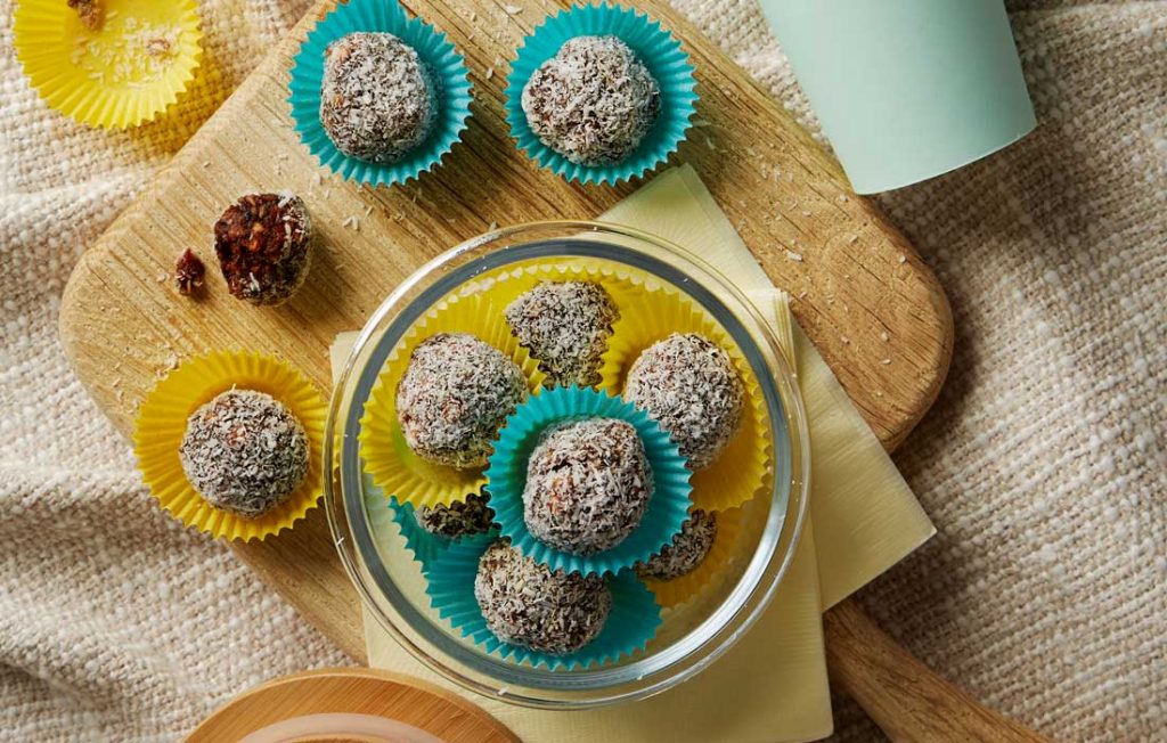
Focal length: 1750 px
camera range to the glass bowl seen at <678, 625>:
0.453 metres
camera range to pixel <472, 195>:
0.478 metres
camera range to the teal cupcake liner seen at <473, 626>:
0.450 metres
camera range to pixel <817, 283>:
0.471 metres
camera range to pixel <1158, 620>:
0.501 metres
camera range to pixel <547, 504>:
0.414 metres
